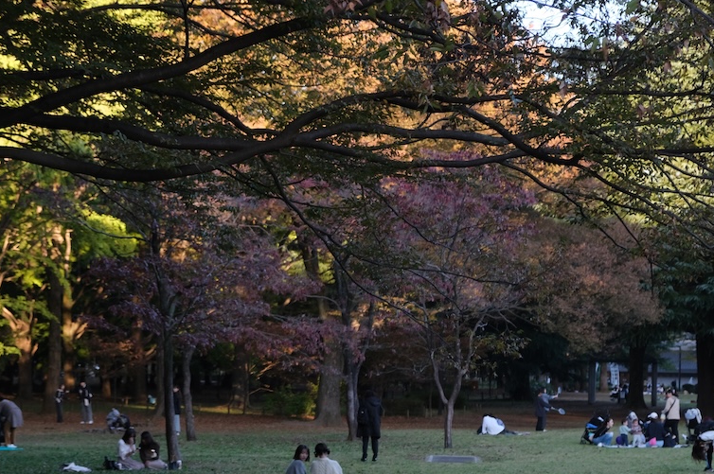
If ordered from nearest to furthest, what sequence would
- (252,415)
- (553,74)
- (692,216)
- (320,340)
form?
1. (553,74)
2. (692,216)
3. (320,340)
4. (252,415)

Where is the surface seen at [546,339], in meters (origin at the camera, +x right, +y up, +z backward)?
(7.95, -4.29, -45.31)

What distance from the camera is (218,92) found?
40.8ft

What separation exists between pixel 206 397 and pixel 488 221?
1547 inches

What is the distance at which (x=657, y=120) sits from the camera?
958cm

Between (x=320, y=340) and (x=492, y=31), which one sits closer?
(x=492, y=31)

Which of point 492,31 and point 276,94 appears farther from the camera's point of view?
point 276,94

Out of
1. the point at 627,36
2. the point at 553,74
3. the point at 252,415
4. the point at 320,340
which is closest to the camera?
the point at 627,36

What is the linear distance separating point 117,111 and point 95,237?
19.6 metres

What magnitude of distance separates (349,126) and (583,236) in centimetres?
2844

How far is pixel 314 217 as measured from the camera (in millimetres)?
12055

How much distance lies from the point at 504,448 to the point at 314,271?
8563 millimetres

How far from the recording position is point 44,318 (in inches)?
1744

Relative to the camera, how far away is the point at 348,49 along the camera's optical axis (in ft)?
37.3

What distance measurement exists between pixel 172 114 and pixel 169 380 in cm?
997

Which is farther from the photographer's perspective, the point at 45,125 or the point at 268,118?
the point at 268,118

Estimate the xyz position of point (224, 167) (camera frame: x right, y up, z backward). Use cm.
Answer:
(-126, 66, -1024)

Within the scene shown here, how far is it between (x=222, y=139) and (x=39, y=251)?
27.5 metres

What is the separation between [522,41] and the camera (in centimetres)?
822

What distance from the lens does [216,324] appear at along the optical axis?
24085 mm

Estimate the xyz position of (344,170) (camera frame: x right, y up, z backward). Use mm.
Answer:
(-130, 667, -10813)

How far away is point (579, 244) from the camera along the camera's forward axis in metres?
35.6

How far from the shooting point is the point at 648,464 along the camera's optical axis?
21.6 m
